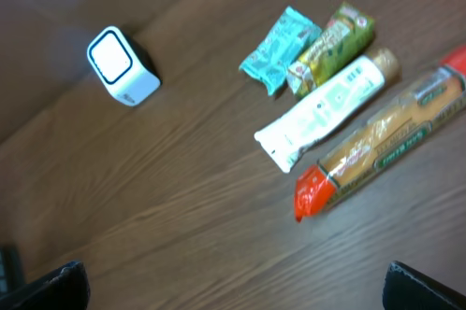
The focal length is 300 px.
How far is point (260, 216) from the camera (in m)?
0.48
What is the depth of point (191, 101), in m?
0.57
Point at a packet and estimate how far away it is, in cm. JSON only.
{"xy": [295, 32], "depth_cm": 47.2}
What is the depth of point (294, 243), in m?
0.45
